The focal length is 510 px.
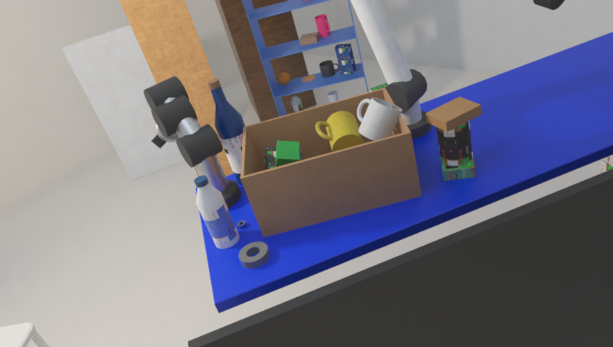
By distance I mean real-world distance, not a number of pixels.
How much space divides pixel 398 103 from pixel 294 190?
0.411 meters

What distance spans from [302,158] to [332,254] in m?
0.293

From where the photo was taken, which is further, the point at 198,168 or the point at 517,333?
the point at 198,168

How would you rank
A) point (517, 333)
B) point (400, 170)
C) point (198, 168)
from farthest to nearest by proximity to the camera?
point (198, 168) > point (400, 170) > point (517, 333)

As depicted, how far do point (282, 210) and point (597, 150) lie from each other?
723 mm

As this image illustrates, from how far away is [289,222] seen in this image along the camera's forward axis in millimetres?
1172

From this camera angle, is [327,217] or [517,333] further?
[327,217]

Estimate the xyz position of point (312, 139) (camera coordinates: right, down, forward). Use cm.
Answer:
(1.6, -9.0, 135.1)

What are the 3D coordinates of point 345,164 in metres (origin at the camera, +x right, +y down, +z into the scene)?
(0.086, -0.020, 1.104)

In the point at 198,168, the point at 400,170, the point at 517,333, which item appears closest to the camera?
the point at 517,333

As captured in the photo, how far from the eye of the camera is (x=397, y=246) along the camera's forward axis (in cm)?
238.1

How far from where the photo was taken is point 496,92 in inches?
58.12

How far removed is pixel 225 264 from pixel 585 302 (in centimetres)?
72.9

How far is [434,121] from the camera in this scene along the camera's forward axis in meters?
1.126

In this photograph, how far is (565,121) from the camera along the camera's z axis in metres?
1.263

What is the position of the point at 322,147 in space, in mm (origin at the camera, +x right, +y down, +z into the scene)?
(42, -69, 1365)

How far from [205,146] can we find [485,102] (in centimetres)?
79.9

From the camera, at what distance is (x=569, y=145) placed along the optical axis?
1.178 metres

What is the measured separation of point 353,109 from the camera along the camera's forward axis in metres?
1.315

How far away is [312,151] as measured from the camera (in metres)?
1.369

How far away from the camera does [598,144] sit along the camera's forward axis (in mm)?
1154

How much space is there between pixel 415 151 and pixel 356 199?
272 millimetres

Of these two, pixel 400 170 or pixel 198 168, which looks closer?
pixel 400 170
